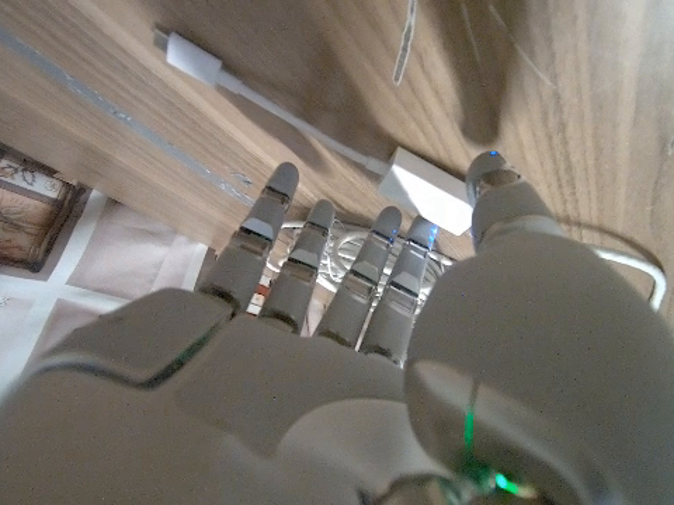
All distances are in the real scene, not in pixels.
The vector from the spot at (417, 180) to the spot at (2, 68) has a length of 26.7 cm.
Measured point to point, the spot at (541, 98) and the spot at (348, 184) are 11.3 cm apart.
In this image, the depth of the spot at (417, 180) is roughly 15.1 cm.
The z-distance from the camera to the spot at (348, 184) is 20.1 cm.
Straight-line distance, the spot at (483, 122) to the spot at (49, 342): 51.3 cm.
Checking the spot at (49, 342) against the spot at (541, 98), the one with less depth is the spot at (541, 98).
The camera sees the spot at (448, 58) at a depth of 10.7 cm.
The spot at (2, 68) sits 21.0 cm from the camera.
